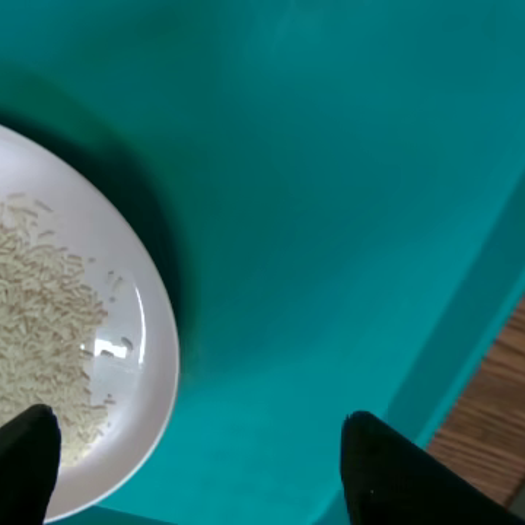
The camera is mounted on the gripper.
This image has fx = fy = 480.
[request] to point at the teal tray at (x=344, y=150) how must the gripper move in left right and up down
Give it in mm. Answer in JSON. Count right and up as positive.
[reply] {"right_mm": 53, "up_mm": 32}
